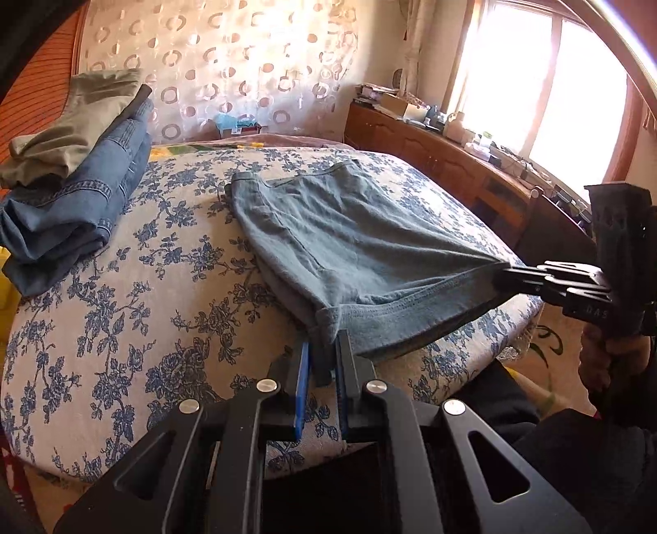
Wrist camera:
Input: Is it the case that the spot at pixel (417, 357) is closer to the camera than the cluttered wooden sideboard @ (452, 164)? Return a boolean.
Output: true
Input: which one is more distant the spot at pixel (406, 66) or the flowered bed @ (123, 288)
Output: the spot at pixel (406, 66)
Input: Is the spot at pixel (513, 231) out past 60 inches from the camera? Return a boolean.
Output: false
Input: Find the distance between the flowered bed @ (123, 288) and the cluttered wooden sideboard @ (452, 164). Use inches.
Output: 65.3 inches
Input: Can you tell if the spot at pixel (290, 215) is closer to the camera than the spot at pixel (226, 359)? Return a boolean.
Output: false
